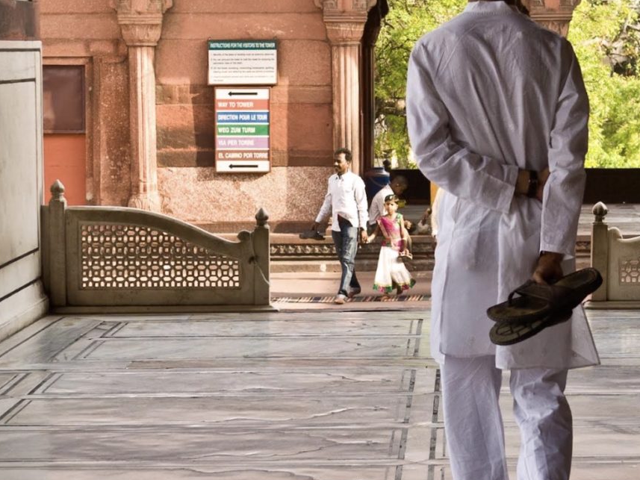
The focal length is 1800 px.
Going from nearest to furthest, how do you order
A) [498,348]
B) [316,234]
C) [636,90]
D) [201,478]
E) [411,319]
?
[498,348] → [201,478] → [411,319] → [316,234] → [636,90]

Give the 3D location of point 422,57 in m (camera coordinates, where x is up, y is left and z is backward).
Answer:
(0.39, -0.22, -3.85)

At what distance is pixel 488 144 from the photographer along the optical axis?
12.6 feet

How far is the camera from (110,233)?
8617mm

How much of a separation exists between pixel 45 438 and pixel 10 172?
8.62 ft

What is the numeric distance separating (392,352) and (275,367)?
533mm

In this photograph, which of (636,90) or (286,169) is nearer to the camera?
(286,169)

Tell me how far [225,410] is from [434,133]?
2.48 meters

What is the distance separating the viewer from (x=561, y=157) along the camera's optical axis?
375cm

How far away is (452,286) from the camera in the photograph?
12.5ft

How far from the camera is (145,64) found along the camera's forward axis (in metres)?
15.2

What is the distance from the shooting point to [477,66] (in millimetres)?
3821

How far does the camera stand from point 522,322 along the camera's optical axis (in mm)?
3628

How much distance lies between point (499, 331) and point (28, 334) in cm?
455

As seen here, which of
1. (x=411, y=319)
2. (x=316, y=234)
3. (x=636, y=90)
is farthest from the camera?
(x=636, y=90)

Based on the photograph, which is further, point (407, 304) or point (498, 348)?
point (407, 304)

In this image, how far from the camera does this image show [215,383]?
6.62 metres

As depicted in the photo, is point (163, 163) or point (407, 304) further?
point (163, 163)

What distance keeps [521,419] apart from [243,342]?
3723mm

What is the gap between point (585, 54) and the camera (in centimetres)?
2771

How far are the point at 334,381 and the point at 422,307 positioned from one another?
2.42 meters

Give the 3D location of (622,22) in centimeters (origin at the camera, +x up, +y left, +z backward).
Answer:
(377, -522, -3069)

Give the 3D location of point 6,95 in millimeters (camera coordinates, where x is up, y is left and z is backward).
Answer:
(637, 1377, -8042)
